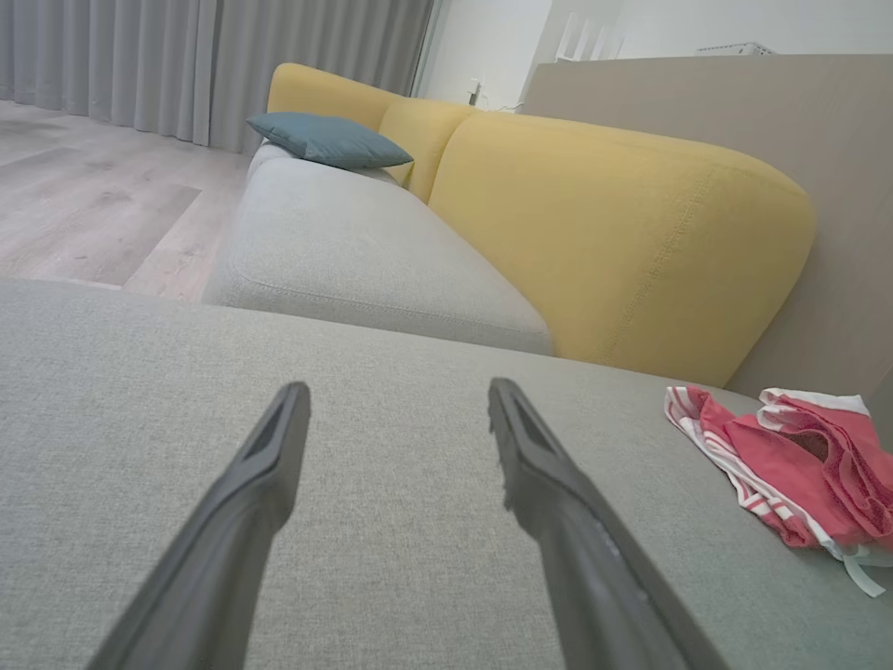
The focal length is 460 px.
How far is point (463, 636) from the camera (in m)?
0.211
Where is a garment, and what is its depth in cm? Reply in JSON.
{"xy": [840, 499], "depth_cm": 32.7}
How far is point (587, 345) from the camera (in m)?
0.760
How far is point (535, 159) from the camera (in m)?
1.005
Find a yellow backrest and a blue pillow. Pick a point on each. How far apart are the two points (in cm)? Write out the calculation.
Yellow backrest: at (642, 229), depth ≈ 68.2 cm
Blue pillow: at (327, 140), depth ≈ 159.5 cm
Offset across the image ≈ 83.4 cm
Depth offset = 159.5 − 68.2 = 91.3 cm
Distance = √(offset across the image² + depth offset²) = √(83.4² + 91.3²) = 123.7 cm
